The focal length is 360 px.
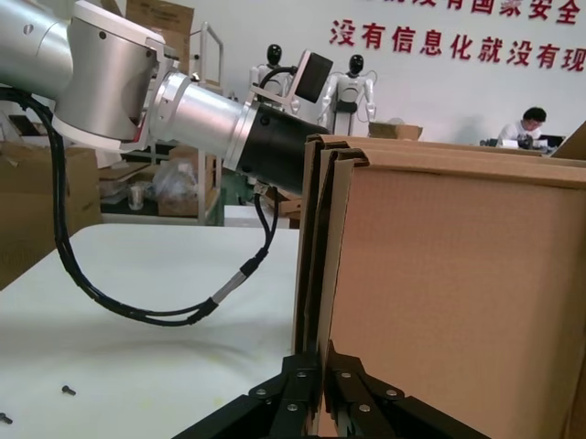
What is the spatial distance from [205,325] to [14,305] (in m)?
0.241

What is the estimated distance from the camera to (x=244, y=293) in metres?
0.523

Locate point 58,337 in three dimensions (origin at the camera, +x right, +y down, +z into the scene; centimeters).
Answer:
(-26.5, 12.9, 39.7)

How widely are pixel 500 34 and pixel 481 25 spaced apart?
261mm

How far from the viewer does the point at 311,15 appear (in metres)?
3.809

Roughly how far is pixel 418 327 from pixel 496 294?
47 millimetres

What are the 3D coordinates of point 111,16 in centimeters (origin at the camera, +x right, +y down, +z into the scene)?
(-15.4, -17.2, 29.8)

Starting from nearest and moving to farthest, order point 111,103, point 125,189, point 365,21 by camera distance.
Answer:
point 111,103 → point 125,189 → point 365,21

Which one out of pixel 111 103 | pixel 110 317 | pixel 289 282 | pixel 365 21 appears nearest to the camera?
pixel 111 103

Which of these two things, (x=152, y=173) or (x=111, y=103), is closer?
(x=111, y=103)

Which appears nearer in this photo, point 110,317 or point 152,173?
point 110,317

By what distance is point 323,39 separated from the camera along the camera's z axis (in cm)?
389.8

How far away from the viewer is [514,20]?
13.172ft

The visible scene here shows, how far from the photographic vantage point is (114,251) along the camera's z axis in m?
0.623

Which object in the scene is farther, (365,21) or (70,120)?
(365,21)

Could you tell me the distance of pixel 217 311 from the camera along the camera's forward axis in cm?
47.3

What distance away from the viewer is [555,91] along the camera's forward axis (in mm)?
4274

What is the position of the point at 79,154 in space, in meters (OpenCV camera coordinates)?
(-0.878, -0.275, 1.447)

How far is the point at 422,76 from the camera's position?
411.7cm

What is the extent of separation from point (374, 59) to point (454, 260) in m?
4.329

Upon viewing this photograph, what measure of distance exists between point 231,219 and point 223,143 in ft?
4.188

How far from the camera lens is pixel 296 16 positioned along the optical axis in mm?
3797

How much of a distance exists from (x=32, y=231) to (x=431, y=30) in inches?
167.55
